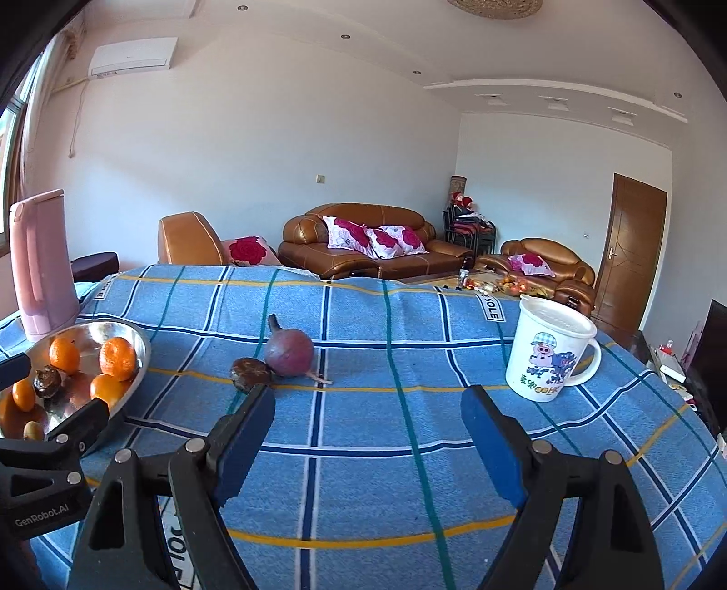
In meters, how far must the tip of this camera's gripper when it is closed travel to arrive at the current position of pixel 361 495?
0.09

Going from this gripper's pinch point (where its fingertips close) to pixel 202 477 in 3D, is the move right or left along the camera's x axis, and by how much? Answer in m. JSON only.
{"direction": "left", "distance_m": 0.047}

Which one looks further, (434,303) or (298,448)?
(434,303)

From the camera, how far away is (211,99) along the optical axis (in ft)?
5.26

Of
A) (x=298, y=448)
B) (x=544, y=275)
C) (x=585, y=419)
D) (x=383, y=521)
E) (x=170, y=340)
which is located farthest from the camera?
(x=544, y=275)

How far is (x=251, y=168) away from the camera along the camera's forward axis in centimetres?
215.8

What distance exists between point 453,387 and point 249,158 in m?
2.62

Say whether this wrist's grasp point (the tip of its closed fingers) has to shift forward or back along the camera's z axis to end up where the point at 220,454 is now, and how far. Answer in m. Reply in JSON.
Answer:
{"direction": "back", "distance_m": 0.064}

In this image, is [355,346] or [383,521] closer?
[383,521]

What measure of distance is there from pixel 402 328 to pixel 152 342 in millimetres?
327

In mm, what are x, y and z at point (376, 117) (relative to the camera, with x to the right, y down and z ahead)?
(118, -2366, 2788)

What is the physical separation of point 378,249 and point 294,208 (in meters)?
0.97

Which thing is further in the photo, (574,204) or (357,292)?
(574,204)

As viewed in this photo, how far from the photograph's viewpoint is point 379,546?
122 millimetres

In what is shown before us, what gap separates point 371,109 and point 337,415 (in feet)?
11.58

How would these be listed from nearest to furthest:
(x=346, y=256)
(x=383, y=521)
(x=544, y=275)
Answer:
1. (x=383, y=521)
2. (x=346, y=256)
3. (x=544, y=275)

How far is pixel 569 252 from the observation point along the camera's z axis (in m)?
2.87

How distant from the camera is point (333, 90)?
7.572 ft

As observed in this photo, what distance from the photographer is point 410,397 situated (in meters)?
0.26

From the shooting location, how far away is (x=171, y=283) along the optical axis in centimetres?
34.0

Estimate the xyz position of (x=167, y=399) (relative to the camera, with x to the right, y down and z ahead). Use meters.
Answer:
(-0.188, 0.082, 0.204)

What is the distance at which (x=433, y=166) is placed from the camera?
3.71 meters

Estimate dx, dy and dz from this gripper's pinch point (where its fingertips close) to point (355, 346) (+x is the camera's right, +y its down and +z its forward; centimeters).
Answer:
(-1.5, 0.5, 20.6)

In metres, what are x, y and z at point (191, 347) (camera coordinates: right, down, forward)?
(-0.212, 0.043, 0.288)

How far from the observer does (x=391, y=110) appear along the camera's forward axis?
9.423ft

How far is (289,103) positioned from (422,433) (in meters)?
2.97

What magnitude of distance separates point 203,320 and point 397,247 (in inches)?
99.55
